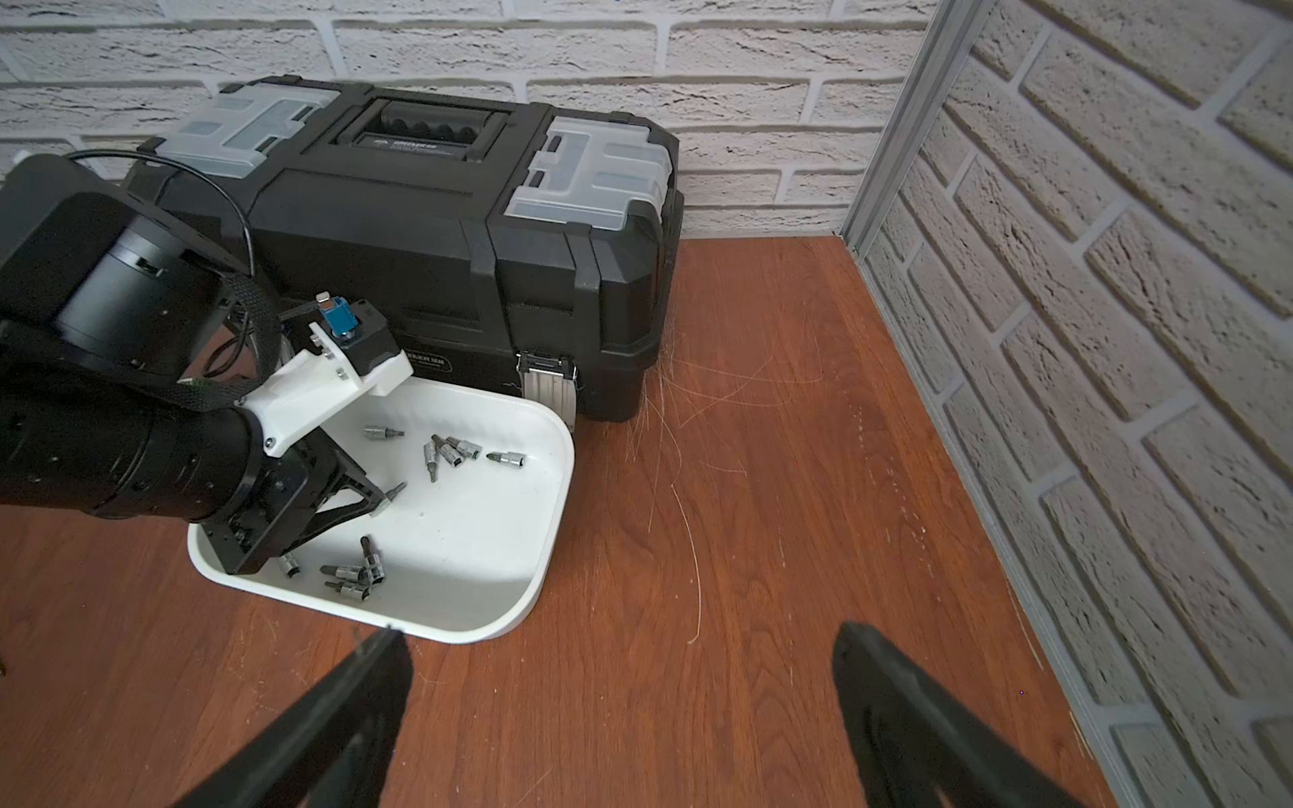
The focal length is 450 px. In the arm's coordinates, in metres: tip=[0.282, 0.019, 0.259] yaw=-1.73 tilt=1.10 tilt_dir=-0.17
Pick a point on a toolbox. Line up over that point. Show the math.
Toolbox: at (491, 217)
Spot straight below the gripper: (614, 723)
Gap right in the image ≈ -0.089 m
Gap up in the image ≈ 0.249 m
Image right, in the arm's axes = (cos(yaw), sin(yaw)) = (cos(-1.73), sin(-1.73)) = (-0.159, -0.987)
Image up, in the arm's axes = (-sin(yaw), cos(yaw)) = (0.987, -0.159)
Move = gap right × image right + gap up × image up = -0.089 × (-0.159, -0.987) + 0.249 × (0.987, -0.159) = (0.260, 0.048) m
Target = tip + move = (0.282, 0.019) + (0.260, 0.048) = (0.542, 0.067) m
Distance to move = √(0.260² + 0.048²) = 0.264 m
Already lined up (within 0.02 m)? 0.264 ≥ 0.02, so no
